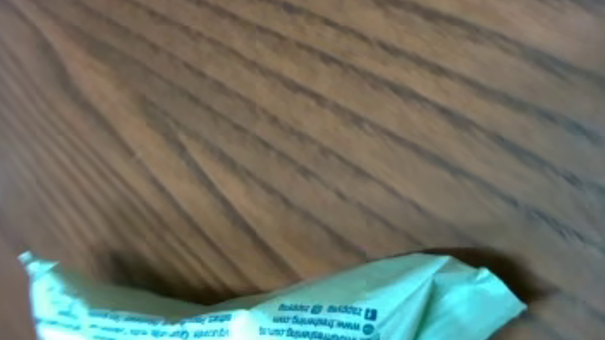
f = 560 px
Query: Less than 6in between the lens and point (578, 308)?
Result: yes
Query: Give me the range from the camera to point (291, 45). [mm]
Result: 117mm
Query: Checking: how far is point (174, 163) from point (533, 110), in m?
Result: 0.089m
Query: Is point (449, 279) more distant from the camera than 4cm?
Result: yes
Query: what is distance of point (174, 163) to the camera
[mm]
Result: 143mm
